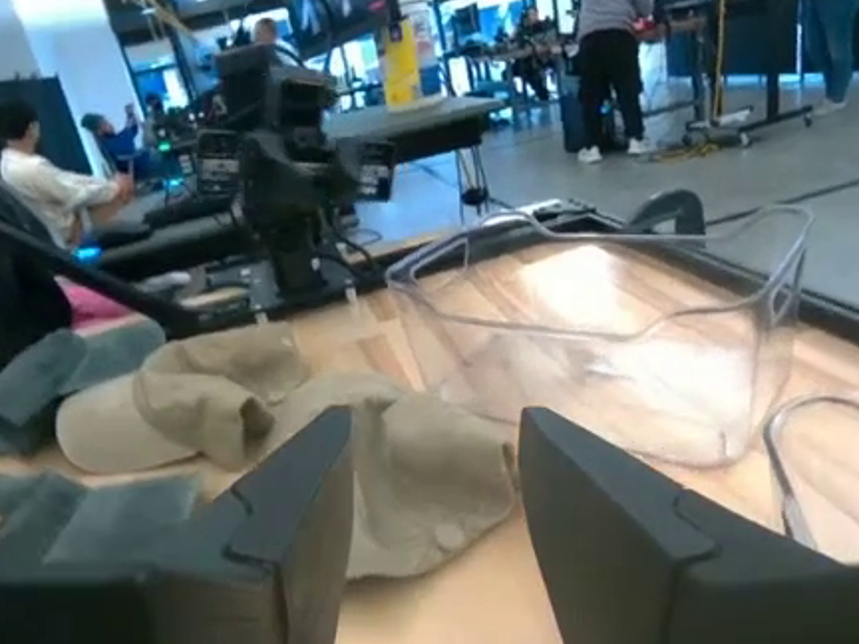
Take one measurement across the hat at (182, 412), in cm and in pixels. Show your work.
Real size ≈ 9.4 cm
Opposite edges: (168, 344), (191, 455)
Apparent size = √((191 − 168)² + (455 − 344)²) = 113 px
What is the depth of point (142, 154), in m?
4.004
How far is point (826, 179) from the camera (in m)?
3.127
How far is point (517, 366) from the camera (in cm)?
43.0
